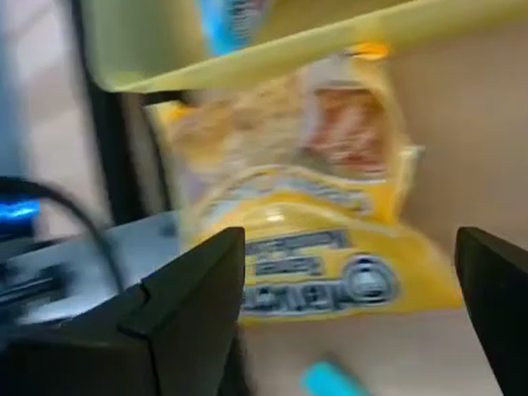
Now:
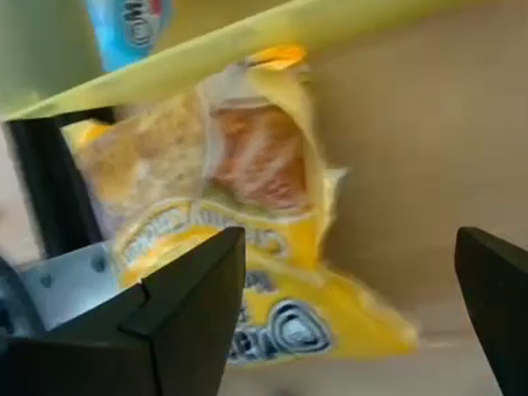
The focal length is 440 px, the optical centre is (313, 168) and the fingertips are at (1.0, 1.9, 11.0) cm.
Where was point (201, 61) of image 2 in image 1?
[305, 49]
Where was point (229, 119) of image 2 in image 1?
[329, 97]
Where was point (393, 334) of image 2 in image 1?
[449, 288]
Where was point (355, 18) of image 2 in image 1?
[439, 21]
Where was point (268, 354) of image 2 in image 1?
[336, 305]
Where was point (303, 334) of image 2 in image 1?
[372, 285]
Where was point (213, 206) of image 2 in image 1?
[302, 172]
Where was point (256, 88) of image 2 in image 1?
[353, 74]
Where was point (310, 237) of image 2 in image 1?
[387, 201]
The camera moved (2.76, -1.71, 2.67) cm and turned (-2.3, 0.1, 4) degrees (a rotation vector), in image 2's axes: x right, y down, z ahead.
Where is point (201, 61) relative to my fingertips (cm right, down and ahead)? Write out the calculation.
In image 1: (305, 49)
Lens distortion: small
Corrected for the turn = (305, 49) rotated by (2.3, -0.1, -4) degrees = (295, 31)
Disparity in x = 295 - 201 = 94 px
Pixels from centre = 295 - 313 = -18 px
Depth = (focal length × move right - pixels from centre × move ahead) / disparity = (440 × 2.76 - (-18) × 2.67) / 94 = (1214.4 - (-48.06)) / 94 = 1262.46 / 94 = 13.4 cm
Right of the camera = (x - centre x) × depth / focal length = (201 - 313) × 13.4 / 440 = -3.4 cm
Down from the camera = (y - centre y) × depth / focal length = (61 - 168) × 13.4 / 440 = -3.3 cm
From the fingertips = (right, down, depth) - fingertips = (-3.4, -3.3, 13.4) - (1.0, 1.9, 11.0) = (-4.4, -5.2, 2.4) cm
Would closing now pinch that exact spot? no
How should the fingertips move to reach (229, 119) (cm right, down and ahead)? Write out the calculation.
In image 1: (329, 97)
Lens distortion: small
Corrected for the turn = (329, 97) rotated by (2.3, -0.1, -4) degrees = (323, 78)
Disparity in x = 323 - 229 = 94 px
Pixels from centre = 323 - 313 = 10 px
Depth = (focal length × move right - pixels from centre × move ahead) / disparity = (440 × 2.76 - 10 × 2.67) / 94 = (1214.4 - 26.7) / 94 = 1187.7 / 94 = 12.6 cm
Right of the camera = (x - centre x) × depth / focal length = (229 - 313) × 12.6 / 440 = -2.4 cm
Down from the camera = (y - centre y) × depth / focal length = (119 - 168) × 12.6 / 440 = -1.4 cm
From the fingertips = (right, down, depth) - fingertips = (-2.4, -1.4, 12.6) - (1.0, 1.9, 11.0) = (-3.4, -3.3, 1.6) cm
Would closing now pinch that exact spot? no
